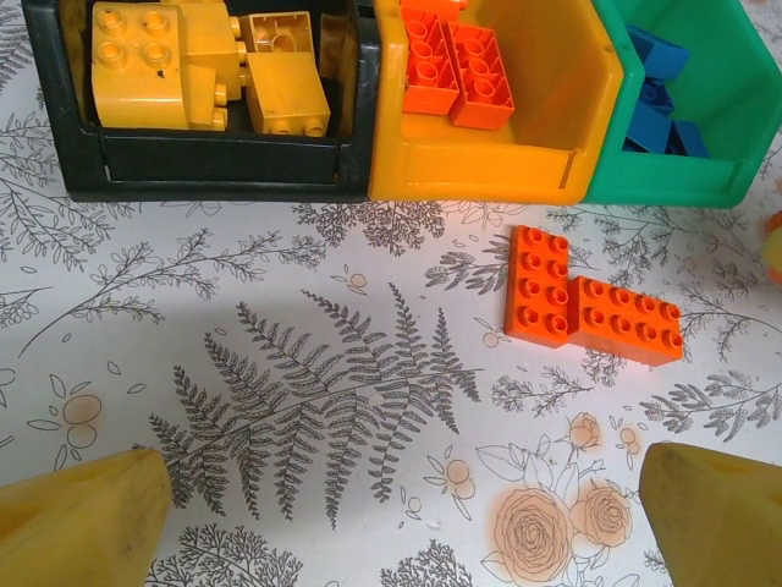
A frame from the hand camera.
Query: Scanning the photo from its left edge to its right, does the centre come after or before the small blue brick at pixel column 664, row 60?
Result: before
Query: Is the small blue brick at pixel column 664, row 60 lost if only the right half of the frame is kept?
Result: no
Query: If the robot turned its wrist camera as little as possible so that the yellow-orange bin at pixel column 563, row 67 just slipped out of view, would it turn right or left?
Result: left
